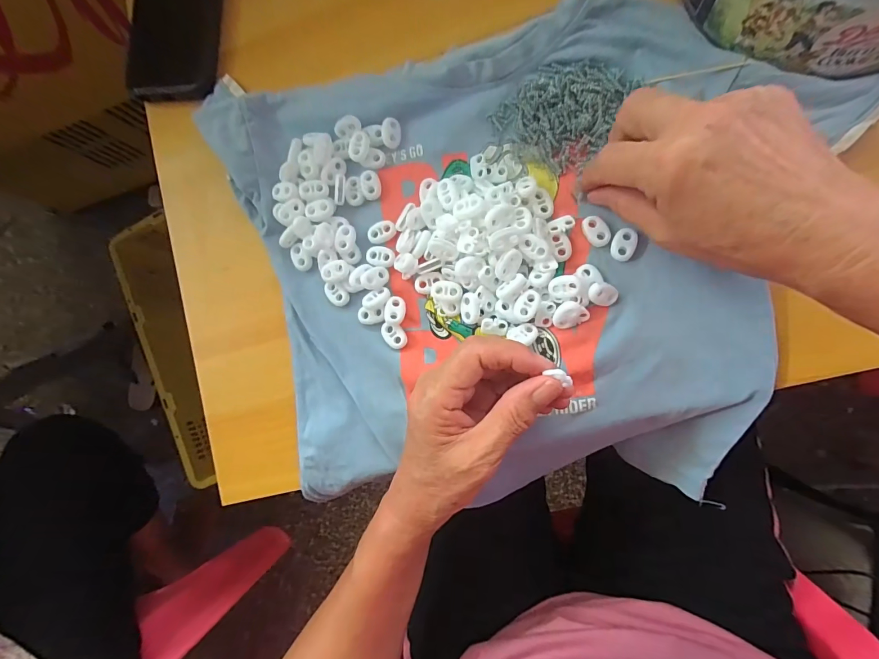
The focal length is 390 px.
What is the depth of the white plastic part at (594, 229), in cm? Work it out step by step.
Opposite edges: (588, 216), (605, 245)
Actual size ≈ 2.3 cm
Size in pixels = √((605 − 588)² + (245 − 216)²) = 34 px
Depth = focal length × actual size / size in pixels = 390 × 2.3 / 34 = 26.4 cm
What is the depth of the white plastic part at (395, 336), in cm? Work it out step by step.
Opposite edges: (394, 324), (394, 349)
Actual size ≈ 1.9 cm
Size in pixels = 349 − 324 = 25 px
Depth = focal length × actual size / size in pixels = 390 × 1.9 / 25 = 29.6 cm
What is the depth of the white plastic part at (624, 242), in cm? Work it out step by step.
Opposite edges: (623, 228), (623, 262)
Actual size ≈ 2.3 cm
Size in pixels = 262 − 228 = 34 px
Depth = focal length × actual size / size in pixels = 390 × 2.3 / 34 = 26.4 cm
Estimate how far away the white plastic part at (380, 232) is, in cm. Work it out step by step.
Opposite edges: (367, 233), (396, 233)
Actual size ≈ 2.2 cm
Size in pixels = 396 − 367 = 29 px
Depth = focal length × actual size / size in pixels = 390 × 2.2 / 29 = 29.6 cm
